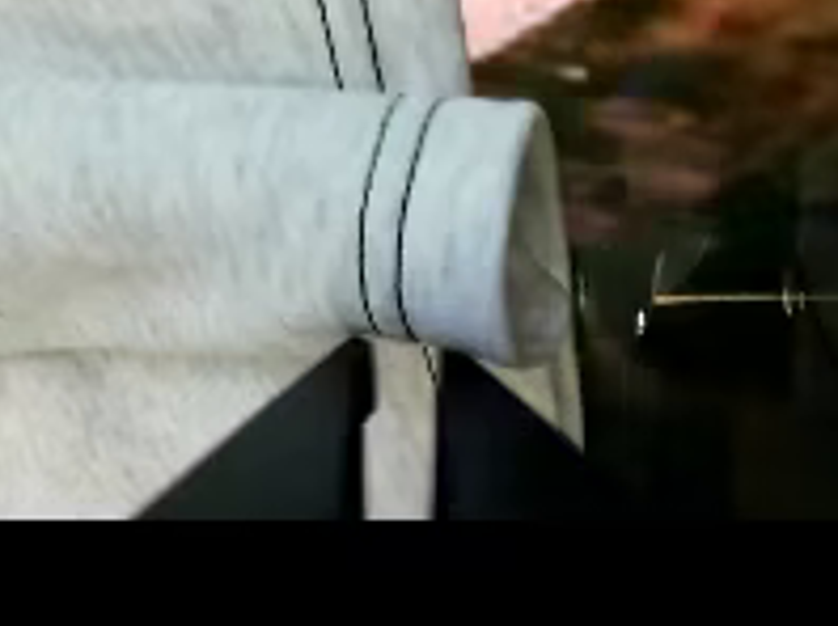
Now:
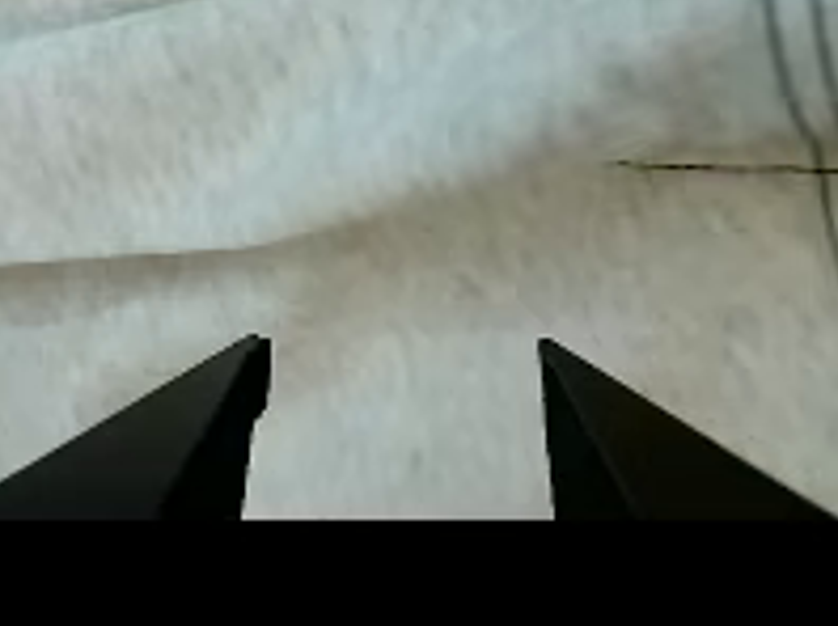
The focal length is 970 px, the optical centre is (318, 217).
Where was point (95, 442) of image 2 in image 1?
on the gripper
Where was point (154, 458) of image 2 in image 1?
on the gripper
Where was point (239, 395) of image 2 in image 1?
on the gripper
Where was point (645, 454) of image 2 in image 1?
on the gripper
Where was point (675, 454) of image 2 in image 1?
on the gripper
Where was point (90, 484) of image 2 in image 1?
on the gripper
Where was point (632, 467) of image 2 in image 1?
on the gripper
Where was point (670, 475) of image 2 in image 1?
on the gripper
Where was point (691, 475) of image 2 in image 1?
on the gripper
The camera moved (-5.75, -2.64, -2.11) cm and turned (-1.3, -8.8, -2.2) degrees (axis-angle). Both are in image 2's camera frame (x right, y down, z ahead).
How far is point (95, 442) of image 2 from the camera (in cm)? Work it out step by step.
Same point in image 1: it moves with the camera, so can't triangulate
Depth: about 12.1 cm
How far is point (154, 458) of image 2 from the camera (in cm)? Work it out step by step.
Same point in image 1: it moves with the camera, so can't triangulate
Depth: about 11.7 cm
